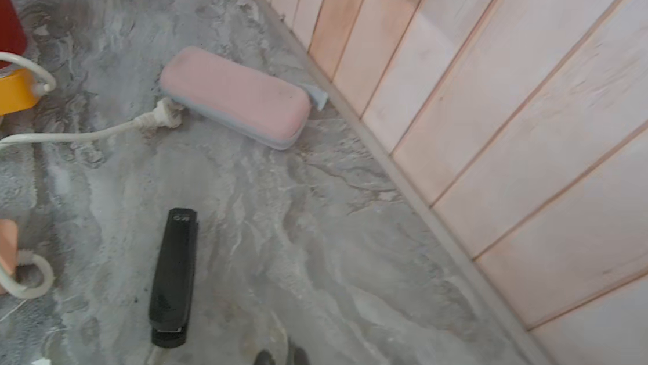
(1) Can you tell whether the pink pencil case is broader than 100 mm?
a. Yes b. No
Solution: b
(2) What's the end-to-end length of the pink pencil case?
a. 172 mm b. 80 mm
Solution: a
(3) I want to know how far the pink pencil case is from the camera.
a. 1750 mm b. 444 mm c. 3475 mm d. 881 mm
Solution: b
